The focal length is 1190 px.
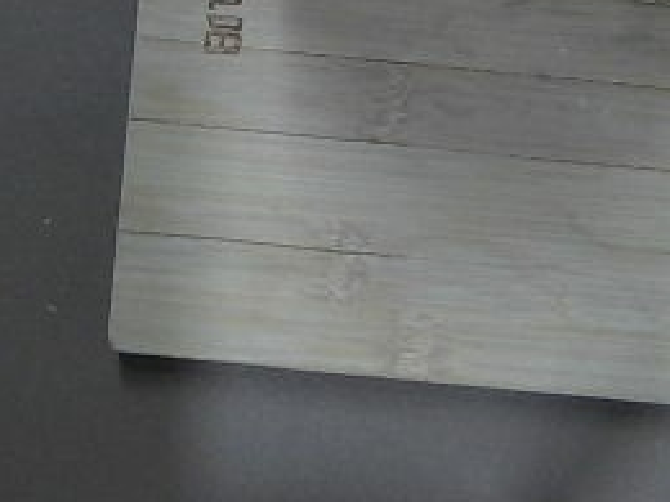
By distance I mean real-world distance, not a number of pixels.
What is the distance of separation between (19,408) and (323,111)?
123 mm

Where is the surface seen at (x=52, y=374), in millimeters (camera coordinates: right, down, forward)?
(-81, 35, 349)

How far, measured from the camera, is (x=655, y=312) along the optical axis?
0.33m

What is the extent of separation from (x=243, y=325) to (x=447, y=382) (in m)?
0.06

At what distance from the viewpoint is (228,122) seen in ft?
1.06

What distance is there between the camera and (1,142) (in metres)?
0.34

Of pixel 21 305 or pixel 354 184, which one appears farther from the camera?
pixel 21 305

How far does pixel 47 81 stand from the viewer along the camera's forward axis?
33.8 centimetres

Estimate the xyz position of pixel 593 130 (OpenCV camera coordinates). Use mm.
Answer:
(70, -33, 320)

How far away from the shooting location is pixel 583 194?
0.32m

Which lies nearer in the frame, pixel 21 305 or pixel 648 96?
pixel 648 96

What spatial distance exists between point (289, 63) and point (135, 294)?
76 mm

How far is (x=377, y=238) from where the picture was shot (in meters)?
0.33

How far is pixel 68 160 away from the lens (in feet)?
1.12

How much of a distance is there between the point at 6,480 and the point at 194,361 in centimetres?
6.4

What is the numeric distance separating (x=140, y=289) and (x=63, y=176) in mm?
41

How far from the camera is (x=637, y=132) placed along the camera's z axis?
1.050ft

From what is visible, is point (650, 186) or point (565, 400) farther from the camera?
point (565, 400)

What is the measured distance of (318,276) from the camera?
1.075 feet

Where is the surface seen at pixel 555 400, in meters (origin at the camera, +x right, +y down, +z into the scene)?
(0.063, 0.042, 0.343)
